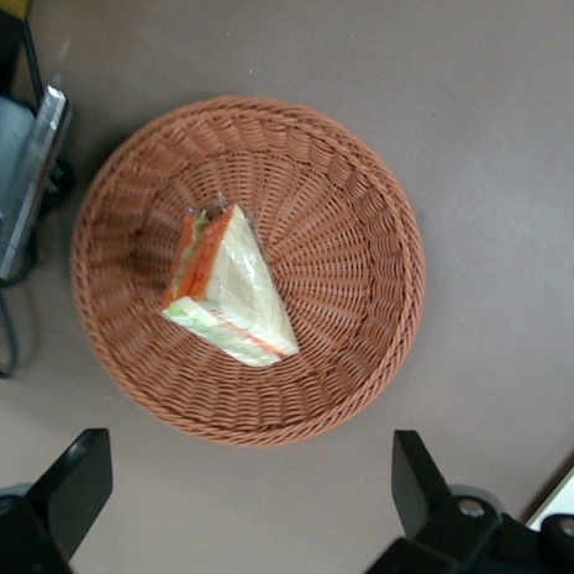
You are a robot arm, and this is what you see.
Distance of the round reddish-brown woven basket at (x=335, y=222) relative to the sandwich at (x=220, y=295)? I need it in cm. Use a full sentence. The round reddish-brown woven basket at (x=335, y=222) lies at a distance from the sandwich at (x=220, y=295) of about 13.9 cm.
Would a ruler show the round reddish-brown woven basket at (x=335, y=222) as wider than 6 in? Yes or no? yes
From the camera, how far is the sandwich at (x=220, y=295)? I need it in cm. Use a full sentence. In camera coordinates, the sandwich at (x=220, y=295) has a depth of 32.4 cm.
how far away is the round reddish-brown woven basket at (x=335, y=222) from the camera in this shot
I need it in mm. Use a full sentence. Measured from the camera, the round reddish-brown woven basket at (x=335, y=222) is 415 mm away.
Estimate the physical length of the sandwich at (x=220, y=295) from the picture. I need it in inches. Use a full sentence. The object referred to as the sandwich at (x=220, y=295) is roughly 5.3 in long.
